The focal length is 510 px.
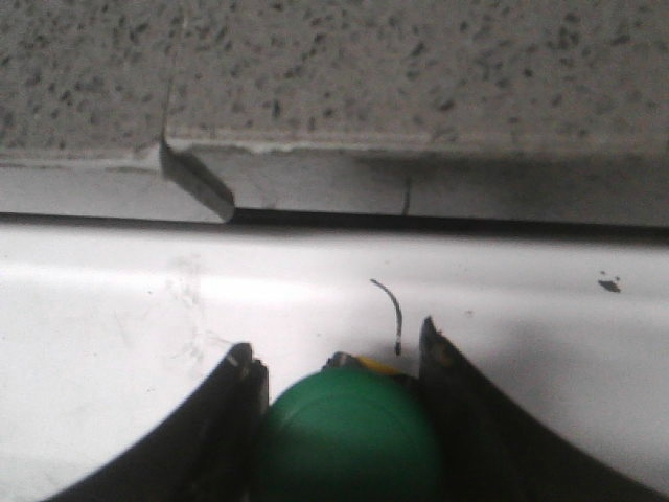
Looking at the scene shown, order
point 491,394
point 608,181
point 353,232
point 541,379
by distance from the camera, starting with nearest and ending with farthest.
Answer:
point 491,394 → point 608,181 → point 541,379 → point 353,232

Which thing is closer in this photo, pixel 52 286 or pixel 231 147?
pixel 231 147

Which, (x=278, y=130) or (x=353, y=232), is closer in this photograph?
(x=278, y=130)

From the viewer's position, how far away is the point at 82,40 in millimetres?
114

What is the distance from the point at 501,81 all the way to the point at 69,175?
0.304 feet

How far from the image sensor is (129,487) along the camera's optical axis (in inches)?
2.53

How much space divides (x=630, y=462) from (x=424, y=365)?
0.102m

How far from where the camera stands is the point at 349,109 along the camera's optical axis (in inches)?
3.95

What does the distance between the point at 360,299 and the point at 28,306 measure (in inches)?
5.19

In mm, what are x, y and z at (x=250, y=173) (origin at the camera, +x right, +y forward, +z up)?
(-18, 117, 15)

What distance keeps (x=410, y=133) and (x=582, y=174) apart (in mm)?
37

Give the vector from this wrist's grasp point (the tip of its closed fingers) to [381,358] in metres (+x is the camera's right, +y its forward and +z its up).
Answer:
(0.015, 0.065, -0.010)

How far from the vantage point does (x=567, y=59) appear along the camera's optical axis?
0.316 feet

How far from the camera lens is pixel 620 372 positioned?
0.554 ft

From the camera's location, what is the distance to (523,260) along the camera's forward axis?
18.2cm

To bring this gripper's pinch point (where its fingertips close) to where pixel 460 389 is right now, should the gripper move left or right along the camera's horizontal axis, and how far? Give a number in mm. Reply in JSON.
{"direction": "right", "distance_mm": 19}

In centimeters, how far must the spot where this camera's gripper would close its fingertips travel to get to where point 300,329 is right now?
7.3

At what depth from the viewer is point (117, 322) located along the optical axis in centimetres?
19.9

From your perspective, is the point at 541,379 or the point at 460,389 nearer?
the point at 460,389

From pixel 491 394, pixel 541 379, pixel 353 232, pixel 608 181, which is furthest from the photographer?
pixel 353 232

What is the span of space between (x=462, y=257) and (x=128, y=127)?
0.122 m

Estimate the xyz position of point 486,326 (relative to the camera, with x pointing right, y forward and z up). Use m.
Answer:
(0.054, 0.178, -0.030)

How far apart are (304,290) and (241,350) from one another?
0.085 metres

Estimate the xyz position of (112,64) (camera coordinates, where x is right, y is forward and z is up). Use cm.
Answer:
(-4.7, 11.2, 3.7)

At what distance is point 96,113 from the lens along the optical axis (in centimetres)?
10.9

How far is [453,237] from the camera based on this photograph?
0.616ft

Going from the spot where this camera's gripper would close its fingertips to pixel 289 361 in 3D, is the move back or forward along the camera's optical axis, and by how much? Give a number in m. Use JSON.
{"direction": "forward", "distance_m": 0.070}
